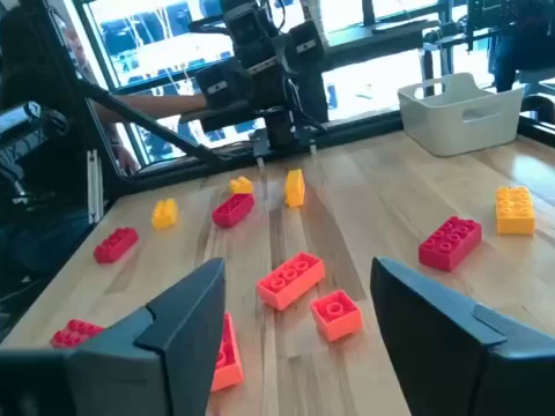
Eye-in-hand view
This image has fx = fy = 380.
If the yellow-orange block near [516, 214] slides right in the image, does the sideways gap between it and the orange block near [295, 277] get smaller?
no

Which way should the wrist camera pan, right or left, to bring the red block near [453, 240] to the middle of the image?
right

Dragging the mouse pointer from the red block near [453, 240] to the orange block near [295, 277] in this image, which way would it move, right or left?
left

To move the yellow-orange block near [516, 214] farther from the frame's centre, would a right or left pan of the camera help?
left

